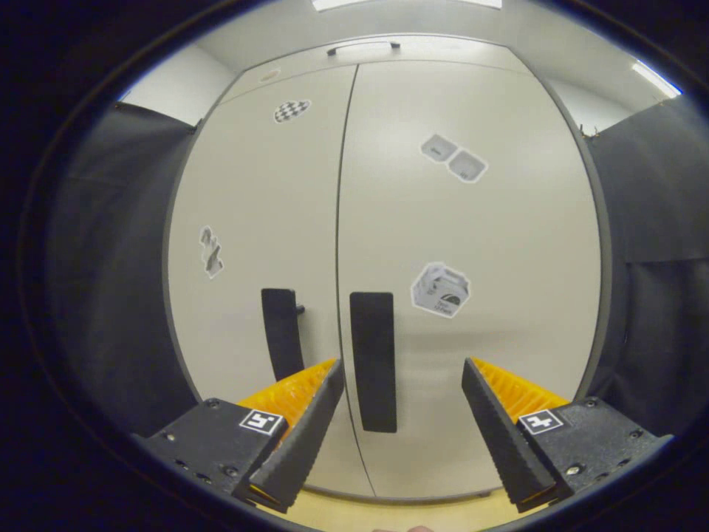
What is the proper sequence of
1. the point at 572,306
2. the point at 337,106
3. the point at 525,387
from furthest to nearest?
the point at 337,106 → the point at 572,306 → the point at 525,387

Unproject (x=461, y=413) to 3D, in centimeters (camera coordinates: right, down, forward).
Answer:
(9.4, 16.2, 16.8)

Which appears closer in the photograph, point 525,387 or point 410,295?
point 525,387

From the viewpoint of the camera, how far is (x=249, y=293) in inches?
8.52

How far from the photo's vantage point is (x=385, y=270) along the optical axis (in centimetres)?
18.7

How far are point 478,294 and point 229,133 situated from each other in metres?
0.37

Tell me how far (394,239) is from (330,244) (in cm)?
5.5

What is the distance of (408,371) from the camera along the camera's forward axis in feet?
0.59

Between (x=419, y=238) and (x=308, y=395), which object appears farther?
(x=419, y=238)

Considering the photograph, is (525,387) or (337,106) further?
(337,106)

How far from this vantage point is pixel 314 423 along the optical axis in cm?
8.8

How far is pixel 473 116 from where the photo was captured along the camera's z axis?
0.560 ft

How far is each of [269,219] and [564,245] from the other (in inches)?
10.84

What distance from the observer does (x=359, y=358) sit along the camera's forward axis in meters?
0.16

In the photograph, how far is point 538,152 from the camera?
0.15 metres

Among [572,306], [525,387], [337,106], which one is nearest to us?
[525,387]

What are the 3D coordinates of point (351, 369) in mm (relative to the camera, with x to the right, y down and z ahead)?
(-6, 106, 199)

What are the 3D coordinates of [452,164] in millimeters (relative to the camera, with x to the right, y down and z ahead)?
(81, -102, 175)

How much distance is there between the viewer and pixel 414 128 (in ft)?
0.61

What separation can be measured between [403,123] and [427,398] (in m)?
0.30

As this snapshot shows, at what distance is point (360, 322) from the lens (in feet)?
0.52

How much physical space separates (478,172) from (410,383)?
0.718 ft

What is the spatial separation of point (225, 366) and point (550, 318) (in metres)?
0.35
